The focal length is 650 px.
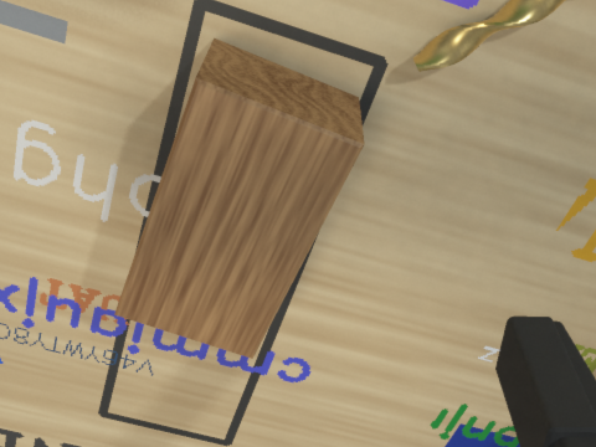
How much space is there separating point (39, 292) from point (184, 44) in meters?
0.100

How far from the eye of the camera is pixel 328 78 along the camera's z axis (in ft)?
0.564

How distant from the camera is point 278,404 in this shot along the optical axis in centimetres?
24.0

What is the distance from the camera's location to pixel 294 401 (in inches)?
9.42

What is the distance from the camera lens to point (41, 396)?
0.795 feet

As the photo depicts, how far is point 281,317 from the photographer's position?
218 mm

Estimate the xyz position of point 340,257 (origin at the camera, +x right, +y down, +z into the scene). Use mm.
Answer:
(13, 11, 203)

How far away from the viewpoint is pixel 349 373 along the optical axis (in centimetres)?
23.1

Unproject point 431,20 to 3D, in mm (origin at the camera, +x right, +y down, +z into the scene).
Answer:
(33, -51, 163)

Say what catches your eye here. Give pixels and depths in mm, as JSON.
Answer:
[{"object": "block", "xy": [240, 199], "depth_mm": 158}]

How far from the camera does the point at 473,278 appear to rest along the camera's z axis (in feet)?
0.677

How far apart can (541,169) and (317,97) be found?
70 mm

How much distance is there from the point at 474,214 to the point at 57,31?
0.413 ft

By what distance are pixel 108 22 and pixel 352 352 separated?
0.130m

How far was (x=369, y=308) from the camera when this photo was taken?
214 mm
